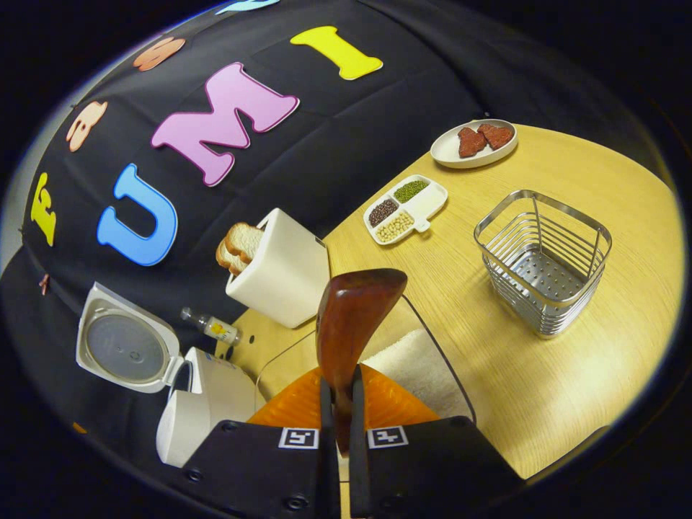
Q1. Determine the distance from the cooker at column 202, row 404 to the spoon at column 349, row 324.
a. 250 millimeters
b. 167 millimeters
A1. a.

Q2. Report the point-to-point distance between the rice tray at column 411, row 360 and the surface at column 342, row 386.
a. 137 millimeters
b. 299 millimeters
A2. a.

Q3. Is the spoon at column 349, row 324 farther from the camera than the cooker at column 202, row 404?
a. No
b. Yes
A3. a.

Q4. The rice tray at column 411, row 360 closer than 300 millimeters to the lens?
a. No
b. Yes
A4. b.

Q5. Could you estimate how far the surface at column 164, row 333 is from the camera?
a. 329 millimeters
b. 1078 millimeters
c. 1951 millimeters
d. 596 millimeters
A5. a.

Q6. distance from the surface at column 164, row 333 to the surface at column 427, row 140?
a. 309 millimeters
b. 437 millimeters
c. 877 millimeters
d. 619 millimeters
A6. c.

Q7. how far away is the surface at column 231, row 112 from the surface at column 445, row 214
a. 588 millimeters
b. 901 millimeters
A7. a.

